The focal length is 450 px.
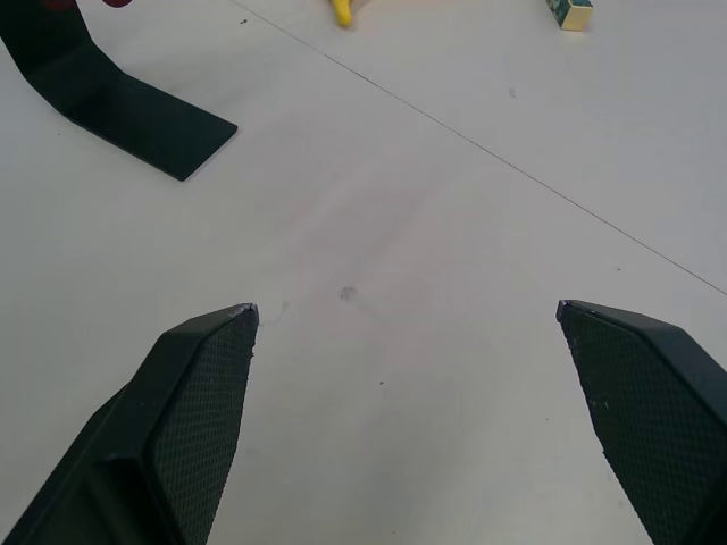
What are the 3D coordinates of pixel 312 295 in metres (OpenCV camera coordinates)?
(-0.025, 0.012, 0.221)

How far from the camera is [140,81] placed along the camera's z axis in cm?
29.3

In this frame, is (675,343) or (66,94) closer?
(675,343)

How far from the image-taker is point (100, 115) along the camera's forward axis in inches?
10.69

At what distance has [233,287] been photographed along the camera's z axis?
21.8cm

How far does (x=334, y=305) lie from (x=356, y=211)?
63 millimetres

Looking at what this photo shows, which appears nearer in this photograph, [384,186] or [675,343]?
[675,343]

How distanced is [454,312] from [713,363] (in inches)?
6.07

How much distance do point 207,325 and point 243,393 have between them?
2.1 centimetres

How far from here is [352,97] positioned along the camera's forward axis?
0.310 meters

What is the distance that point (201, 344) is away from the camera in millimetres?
72

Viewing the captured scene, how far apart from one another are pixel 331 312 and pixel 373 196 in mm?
81

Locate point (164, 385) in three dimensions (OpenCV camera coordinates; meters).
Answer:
(-0.029, 0.017, 0.064)

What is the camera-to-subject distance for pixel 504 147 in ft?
0.975

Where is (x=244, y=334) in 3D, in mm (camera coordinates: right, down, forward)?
(-26, 14, 96)

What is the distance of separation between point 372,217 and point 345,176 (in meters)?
0.034

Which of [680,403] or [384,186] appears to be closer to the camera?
[680,403]

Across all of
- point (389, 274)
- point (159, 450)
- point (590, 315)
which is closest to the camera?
point (159, 450)

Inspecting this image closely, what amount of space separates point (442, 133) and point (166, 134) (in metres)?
0.176

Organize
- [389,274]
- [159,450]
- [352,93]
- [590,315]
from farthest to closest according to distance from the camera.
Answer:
[352,93] → [389,274] → [590,315] → [159,450]

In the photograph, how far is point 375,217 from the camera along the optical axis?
253mm

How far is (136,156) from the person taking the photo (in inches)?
10.17

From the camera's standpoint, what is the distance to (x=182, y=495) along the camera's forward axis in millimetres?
63
